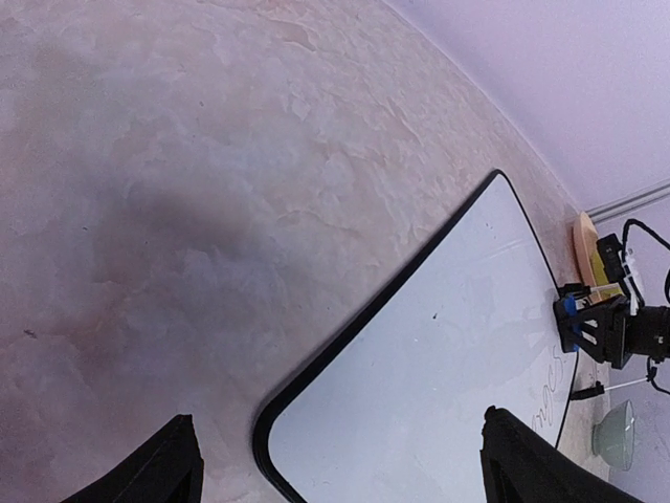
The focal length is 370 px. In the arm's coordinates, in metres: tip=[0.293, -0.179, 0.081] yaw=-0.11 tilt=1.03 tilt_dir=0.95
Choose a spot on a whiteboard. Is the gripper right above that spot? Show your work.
Whiteboard: at (380, 421)
Going straight down, the gripper lands at: (232, 418)
Error right in the image: about 0.091 m
Error up in the image: about -0.005 m
Image right, in the arm's axes = (cos(yaw), sin(yaw)) = (cos(-0.11), sin(-0.11)) = (0.994, -0.110)
Image up, in the arm's axes = (-sin(yaw), cos(yaw)) = (0.110, 0.994)
Move = error right * image right + error up * image up = 0.091 * (0.994, -0.110) + (-0.005) * (0.110, 0.994) = (0.090, -0.015) m
New position = tip + move = (0.293, -0.179) + (0.090, -0.015) = (0.383, -0.194) m
Distance to move = sqrt(0.090^2 + (-0.015)^2) = 0.091 m
Lined up (within 0.02 m)? 0.091 >= 0.02, so no
